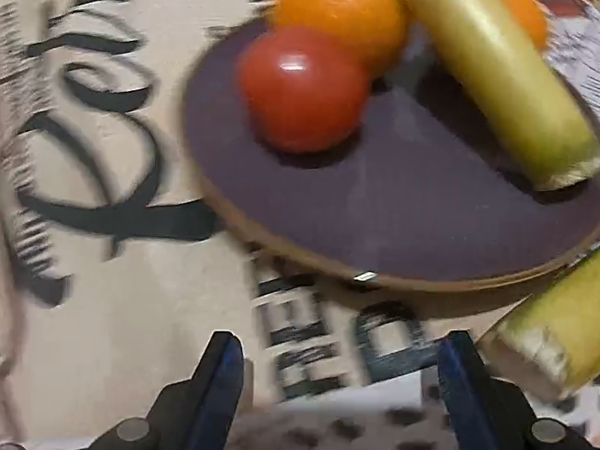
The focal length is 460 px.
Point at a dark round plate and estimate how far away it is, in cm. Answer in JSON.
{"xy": [418, 204], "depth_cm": 17.4}
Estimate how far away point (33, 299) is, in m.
0.143
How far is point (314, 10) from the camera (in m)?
0.179
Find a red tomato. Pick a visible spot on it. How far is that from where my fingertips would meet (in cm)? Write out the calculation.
Where the fingertips would meet: at (342, 344), depth ≈ 13.1 cm
Red tomato: at (302, 86), depth ≈ 15.4 cm
Ahead = object depth − fingertip depth = 15.4 − 13.1 = 2.3 cm
Right of the fingertips ≈ -1.4 cm
Down from the fingertips ≈ -8.3 cm
Total distance = √(ahead² + right² + down²) = √(2.3² + (-1.4)² + (-8.3)²) = 8.7 cm
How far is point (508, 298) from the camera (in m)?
0.159
